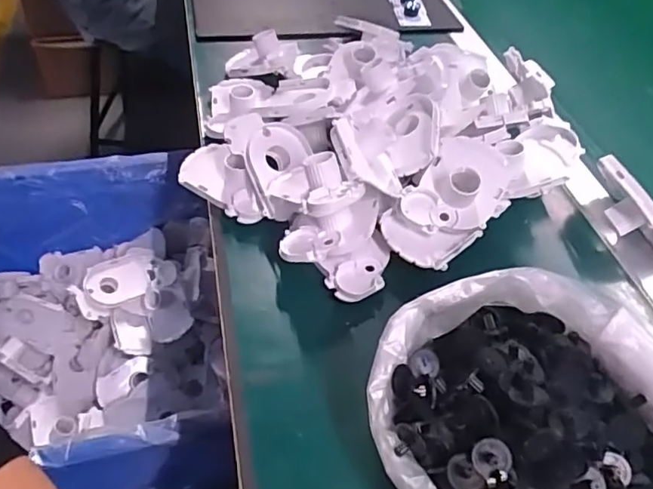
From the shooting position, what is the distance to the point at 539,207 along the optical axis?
0.526 m

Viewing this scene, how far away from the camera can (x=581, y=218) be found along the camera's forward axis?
542mm

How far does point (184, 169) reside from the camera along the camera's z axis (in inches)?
19.82

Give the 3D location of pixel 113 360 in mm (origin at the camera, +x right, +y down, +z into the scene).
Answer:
(-288, 157, 746)

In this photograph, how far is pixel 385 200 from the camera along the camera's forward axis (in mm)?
453

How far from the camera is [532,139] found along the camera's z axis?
539mm

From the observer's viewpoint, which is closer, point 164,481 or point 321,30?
point 164,481

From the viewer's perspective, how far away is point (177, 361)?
2.571ft

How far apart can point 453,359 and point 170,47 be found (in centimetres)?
87.5

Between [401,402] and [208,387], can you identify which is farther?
[208,387]

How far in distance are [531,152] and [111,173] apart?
527 mm

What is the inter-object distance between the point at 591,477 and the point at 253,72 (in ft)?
1.622

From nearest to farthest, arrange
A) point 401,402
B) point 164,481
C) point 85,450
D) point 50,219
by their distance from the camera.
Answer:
point 401,402 < point 85,450 < point 164,481 < point 50,219

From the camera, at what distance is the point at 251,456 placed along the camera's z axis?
0.354 metres

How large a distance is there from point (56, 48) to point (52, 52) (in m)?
0.060

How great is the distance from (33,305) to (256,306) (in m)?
0.481

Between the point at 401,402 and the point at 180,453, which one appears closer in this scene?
the point at 401,402

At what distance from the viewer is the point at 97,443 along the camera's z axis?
50.1cm

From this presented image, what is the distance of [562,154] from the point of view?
51.2 centimetres

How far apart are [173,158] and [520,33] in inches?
44.41

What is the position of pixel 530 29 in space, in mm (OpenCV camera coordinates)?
(541, -571, 1462)

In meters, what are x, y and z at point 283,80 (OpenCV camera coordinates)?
(-0.046, -0.175, 0.585)

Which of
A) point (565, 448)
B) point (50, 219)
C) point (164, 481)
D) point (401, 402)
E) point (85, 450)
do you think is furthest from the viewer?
point (50, 219)
